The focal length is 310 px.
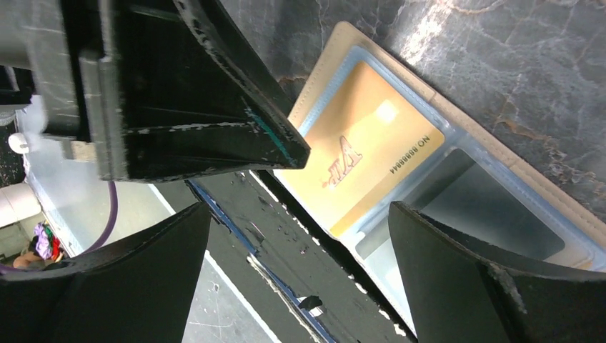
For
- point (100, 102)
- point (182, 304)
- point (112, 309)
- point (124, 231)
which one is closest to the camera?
point (112, 309)

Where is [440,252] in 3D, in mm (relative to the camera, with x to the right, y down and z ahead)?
(43, 25, 96)

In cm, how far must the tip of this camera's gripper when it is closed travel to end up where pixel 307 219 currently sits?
6.5

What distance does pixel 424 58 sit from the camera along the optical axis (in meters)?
0.14

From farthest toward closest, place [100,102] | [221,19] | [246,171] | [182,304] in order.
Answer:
1. [246,171]
2. [221,19]
3. [182,304]
4. [100,102]

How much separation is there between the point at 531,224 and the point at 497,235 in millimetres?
14

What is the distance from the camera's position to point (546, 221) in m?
0.13

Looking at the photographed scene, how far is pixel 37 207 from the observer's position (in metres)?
0.70

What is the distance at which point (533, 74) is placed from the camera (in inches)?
4.58

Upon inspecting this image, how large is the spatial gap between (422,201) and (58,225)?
744 millimetres

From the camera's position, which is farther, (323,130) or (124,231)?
(124,231)

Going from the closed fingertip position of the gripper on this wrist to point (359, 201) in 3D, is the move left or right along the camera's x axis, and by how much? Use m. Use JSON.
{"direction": "right", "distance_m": 0.034}

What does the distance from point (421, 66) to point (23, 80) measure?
0.31m

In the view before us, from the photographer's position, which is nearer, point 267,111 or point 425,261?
point 425,261

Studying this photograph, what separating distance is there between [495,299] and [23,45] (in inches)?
6.03

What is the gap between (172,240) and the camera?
106 millimetres

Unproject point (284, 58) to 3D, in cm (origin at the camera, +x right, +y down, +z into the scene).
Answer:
(-1.0, -6.8, 18.3)

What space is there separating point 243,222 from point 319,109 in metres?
0.12

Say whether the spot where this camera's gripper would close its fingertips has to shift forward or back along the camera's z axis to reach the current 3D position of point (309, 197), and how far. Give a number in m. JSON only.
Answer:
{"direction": "forward", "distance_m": 0.043}

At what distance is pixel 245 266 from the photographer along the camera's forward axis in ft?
0.87

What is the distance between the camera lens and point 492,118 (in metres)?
0.13

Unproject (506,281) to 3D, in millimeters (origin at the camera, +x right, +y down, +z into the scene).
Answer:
(44, 23, 65)

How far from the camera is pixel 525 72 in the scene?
118 millimetres

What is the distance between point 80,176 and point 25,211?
1.202 feet

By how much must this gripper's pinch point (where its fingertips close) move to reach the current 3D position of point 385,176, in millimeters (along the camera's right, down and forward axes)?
(45, -15, 11)

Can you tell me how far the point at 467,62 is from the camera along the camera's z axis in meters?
0.13

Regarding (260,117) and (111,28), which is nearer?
(111,28)
